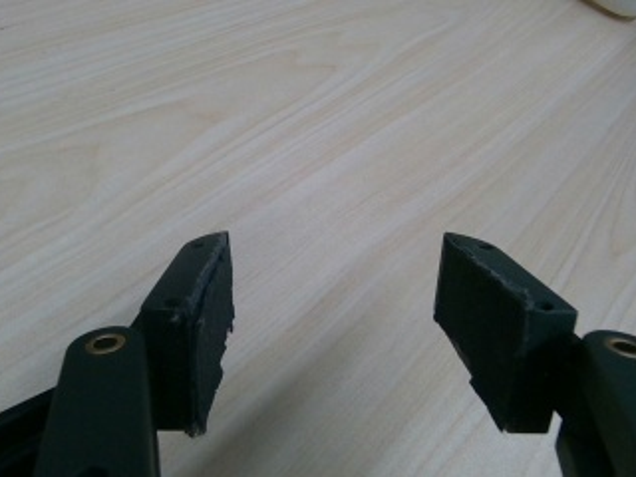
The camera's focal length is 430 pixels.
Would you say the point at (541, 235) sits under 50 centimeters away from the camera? Yes.
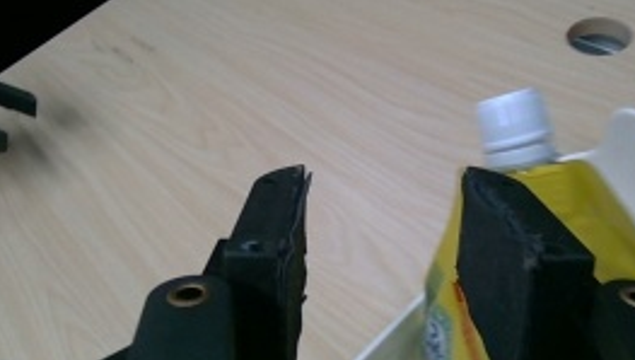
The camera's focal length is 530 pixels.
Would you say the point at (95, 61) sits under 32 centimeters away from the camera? No.
